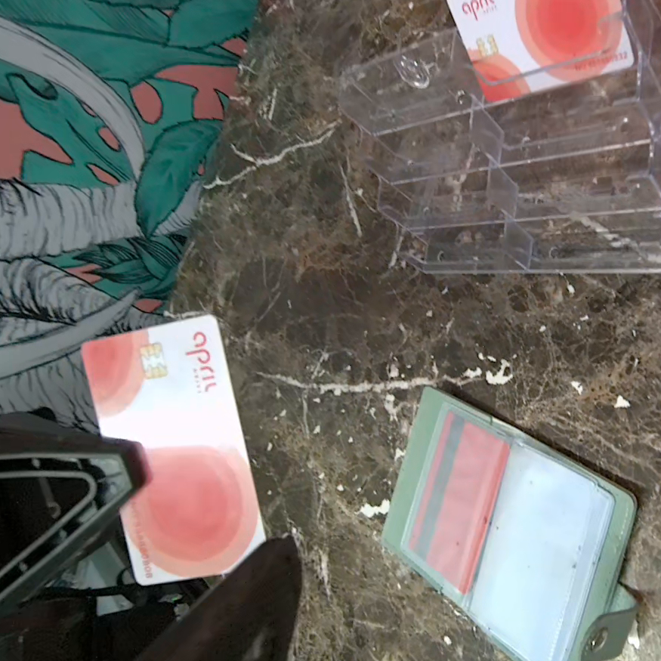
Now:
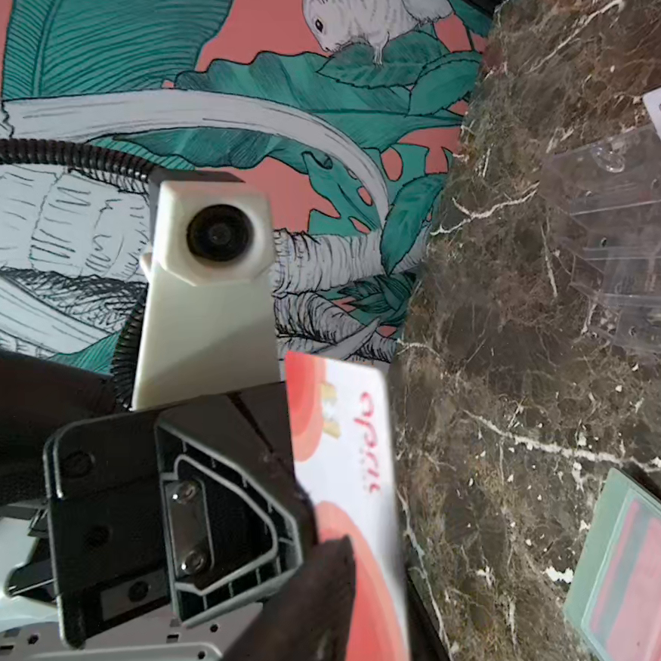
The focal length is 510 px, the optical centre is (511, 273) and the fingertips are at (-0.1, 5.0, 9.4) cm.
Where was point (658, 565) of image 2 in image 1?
[473, 466]
